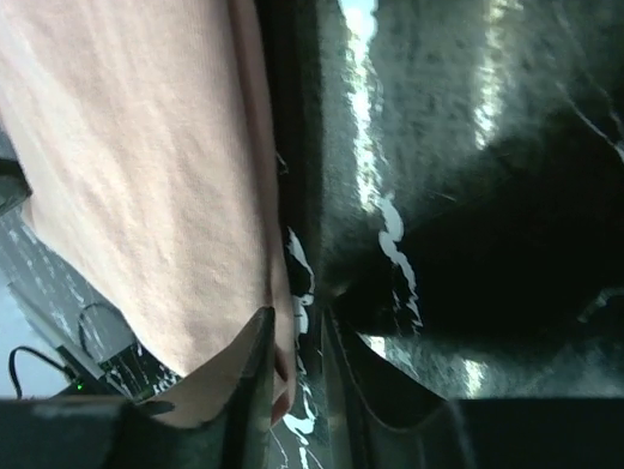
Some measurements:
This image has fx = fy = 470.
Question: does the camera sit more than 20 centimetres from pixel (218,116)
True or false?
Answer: False.

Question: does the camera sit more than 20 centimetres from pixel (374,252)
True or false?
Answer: False.

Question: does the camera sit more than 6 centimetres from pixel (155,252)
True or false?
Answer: True.

